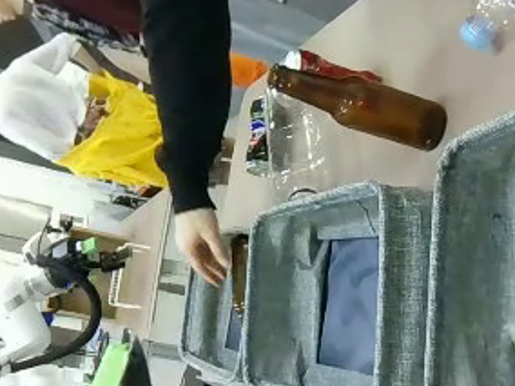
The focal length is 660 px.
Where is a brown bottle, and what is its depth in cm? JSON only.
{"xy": [372, 107], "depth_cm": 66.3}
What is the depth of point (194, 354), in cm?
108.6
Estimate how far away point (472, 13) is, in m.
0.625
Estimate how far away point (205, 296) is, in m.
1.129
